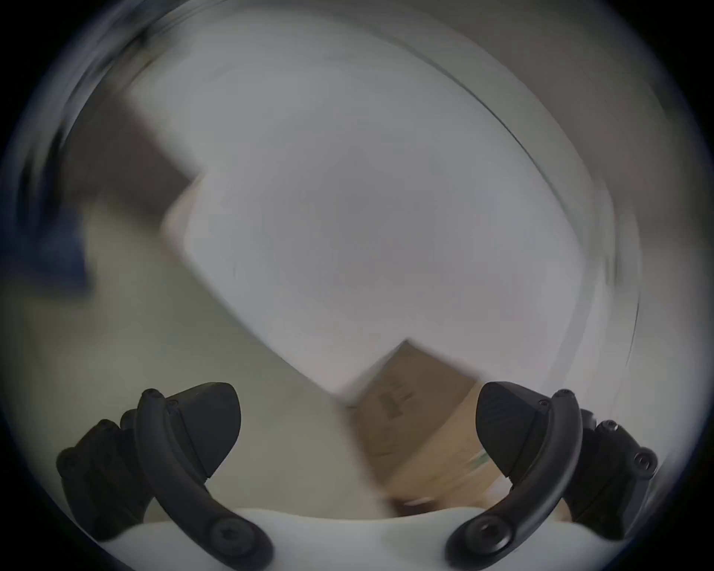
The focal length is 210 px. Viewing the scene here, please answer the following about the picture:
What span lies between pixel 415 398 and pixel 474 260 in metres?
0.86

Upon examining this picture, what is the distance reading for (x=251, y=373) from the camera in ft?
2.21

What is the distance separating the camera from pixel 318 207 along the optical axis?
1.06 m

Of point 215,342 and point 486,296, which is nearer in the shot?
point 215,342

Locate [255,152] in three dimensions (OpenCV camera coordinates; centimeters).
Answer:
(-61.9, -81.2, 102.9)

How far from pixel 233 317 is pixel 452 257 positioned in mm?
1248

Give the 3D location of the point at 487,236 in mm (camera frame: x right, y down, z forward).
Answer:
(812, -309, 1130)

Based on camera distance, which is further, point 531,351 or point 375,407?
point 531,351

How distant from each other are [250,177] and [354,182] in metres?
0.61

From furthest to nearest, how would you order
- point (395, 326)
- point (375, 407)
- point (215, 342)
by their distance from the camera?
point (395, 326) > point (375, 407) > point (215, 342)

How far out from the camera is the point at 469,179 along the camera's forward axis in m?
1.14

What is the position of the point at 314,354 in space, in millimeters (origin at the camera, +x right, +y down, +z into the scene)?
(-217, 344, 1018)

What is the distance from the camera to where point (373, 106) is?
112.5 centimetres

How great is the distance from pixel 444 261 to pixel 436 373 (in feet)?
2.13

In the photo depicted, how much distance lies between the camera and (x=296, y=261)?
103.8cm

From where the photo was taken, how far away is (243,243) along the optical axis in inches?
39.69

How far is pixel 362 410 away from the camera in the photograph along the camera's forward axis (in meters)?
0.98

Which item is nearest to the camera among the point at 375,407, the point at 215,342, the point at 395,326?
the point at 215,342

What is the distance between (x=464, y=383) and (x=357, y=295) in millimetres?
664

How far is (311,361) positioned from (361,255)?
1.965ft

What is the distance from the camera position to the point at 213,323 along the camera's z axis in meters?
0.79

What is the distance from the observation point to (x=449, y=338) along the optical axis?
1.10 meters
